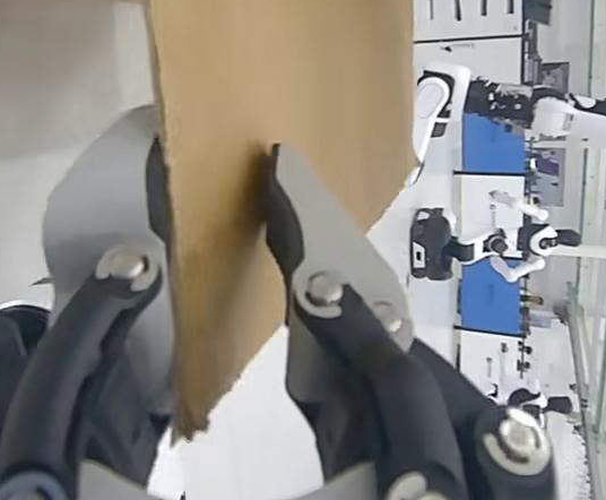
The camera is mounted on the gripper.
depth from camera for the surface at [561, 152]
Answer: 820.0 cm
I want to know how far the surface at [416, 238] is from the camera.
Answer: 492.9 cm
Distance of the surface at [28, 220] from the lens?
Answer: 27.3 cm
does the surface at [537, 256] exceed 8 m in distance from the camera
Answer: No
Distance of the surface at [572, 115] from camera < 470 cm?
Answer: Yes
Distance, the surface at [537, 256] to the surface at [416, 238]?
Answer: 105.7 cm
